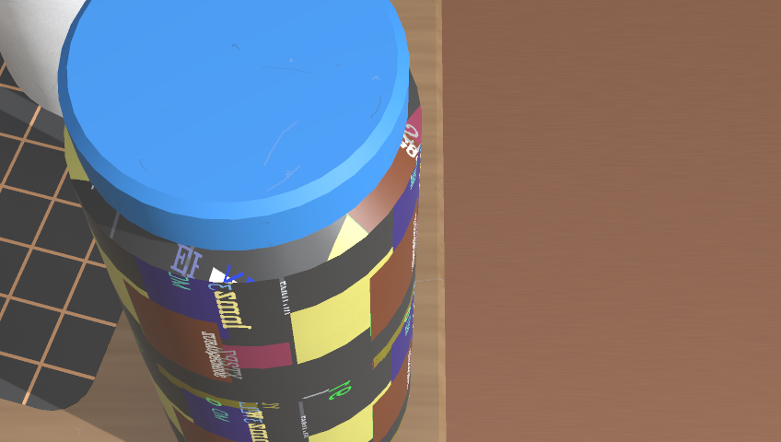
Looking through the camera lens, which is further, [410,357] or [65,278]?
[65,278]

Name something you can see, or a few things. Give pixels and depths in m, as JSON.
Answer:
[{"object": "jar", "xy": [253, 206], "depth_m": 0.218}]

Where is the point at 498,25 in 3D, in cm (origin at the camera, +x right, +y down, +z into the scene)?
(10.7, -19.4, 134.9)

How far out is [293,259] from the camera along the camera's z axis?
0.233m

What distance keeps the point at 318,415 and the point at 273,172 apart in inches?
3.61

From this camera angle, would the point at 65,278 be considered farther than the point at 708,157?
No

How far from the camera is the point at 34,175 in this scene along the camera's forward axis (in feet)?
1.298

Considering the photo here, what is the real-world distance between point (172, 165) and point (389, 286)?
0.062 meters

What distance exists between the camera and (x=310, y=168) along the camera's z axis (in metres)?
0.220

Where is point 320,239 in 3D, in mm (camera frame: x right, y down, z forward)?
(-12, 3, 233)

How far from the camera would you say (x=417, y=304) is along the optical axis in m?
0.377

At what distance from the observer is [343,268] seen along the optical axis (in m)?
0.240

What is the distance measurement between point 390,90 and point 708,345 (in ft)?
3.311

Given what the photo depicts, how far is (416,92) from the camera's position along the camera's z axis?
0.251 metres

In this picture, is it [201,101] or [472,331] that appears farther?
[472,331]

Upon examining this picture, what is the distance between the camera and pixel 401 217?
9.77 inches

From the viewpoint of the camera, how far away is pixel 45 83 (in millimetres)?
390

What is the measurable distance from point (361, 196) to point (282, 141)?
1.8 cm
